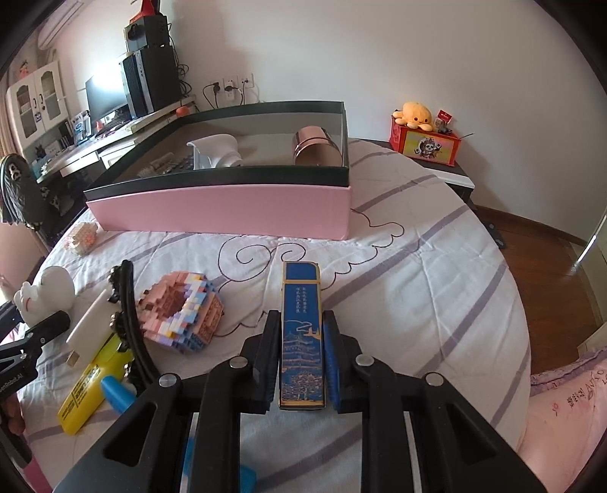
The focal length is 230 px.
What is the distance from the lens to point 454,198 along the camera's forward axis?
20.5 centimetres

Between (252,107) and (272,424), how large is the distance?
37.9 centimetres

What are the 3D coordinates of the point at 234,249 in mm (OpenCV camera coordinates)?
(-48, -8, 172)

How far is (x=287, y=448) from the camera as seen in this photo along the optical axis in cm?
8.2

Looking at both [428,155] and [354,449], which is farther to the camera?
[428,155]

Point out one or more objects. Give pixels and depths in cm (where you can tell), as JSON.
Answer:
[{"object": "blue-and-gold slim case", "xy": [302, 334], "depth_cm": 9.9}, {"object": "pastel block ring", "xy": [182, 314]}]

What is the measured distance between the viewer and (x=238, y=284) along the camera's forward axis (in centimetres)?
15.0

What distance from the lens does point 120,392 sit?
0.08 meters

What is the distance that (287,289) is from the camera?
11.6 centimetres

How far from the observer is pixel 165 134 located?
289 mm

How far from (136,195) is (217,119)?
231mm

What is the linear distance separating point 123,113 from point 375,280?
5.649 ft

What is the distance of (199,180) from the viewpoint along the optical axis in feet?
0.49

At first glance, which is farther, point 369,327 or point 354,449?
point 369,327

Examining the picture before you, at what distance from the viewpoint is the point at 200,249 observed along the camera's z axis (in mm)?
175

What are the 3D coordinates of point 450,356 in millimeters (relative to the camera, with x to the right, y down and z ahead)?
(85, 55, 103)

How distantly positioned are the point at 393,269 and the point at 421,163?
101.9 centimetres

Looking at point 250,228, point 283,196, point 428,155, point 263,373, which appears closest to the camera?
point 263,373
